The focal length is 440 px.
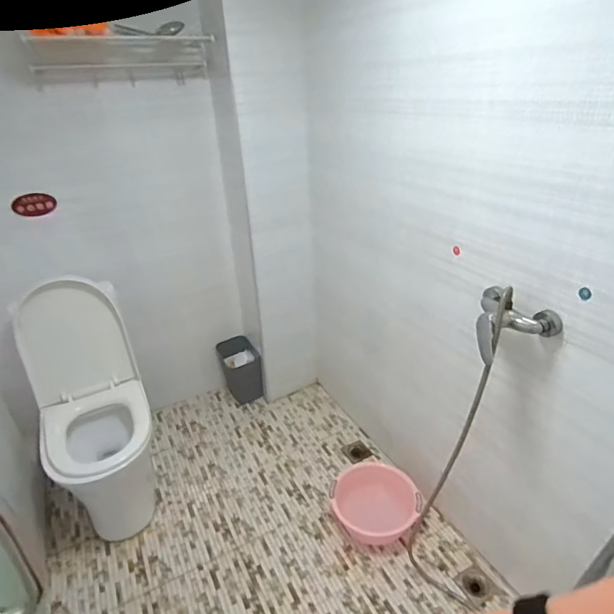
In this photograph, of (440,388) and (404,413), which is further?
(404,413)

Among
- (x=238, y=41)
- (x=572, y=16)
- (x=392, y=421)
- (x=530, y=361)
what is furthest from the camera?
(x=392, y=421)

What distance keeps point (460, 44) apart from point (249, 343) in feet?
4.651

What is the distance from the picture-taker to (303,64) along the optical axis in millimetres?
1486

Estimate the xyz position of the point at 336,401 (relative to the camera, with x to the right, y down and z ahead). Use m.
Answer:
(0.132, 0.419, 1.944)

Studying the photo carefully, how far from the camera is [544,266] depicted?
93.8 cm

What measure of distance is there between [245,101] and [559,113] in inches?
39.39

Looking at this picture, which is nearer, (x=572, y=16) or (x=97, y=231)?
(x=572, y=16)

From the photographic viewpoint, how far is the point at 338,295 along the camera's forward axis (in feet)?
5.825

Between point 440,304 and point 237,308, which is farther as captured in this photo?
point 237,308

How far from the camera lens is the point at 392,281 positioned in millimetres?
1452

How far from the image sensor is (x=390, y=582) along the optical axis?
1314 millimetres

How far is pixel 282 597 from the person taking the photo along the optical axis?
1287 mm

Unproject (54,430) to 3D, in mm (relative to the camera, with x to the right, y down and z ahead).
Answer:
(-806, 393, 1393)

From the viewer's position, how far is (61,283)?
1.386 m

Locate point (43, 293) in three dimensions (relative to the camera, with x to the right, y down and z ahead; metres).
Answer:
(-0.813, -0.041, 1.347)

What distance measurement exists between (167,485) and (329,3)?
5.541ft

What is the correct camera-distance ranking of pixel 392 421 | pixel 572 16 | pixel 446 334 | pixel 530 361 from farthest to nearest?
pixel 392 421 → pixel 446 334 → pixel 530 361 → pixel 572 16

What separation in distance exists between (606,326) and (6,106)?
1699 mm

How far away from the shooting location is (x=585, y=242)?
0.847 meters

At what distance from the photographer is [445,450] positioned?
136.6cm

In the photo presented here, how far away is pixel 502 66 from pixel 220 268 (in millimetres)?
1361

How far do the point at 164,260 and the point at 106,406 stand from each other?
0.665 metres
